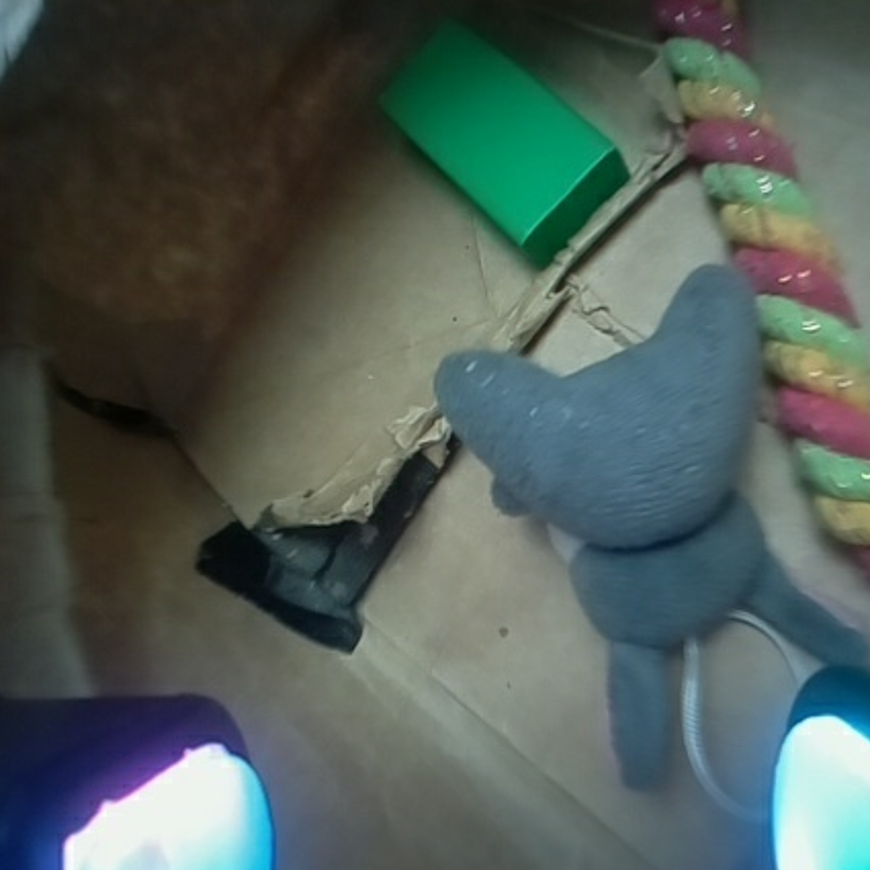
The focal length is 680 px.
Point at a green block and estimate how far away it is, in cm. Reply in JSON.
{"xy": [537, 166], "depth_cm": 14.8}
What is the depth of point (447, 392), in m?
0.115
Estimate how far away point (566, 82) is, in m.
0.160
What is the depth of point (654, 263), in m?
0.152
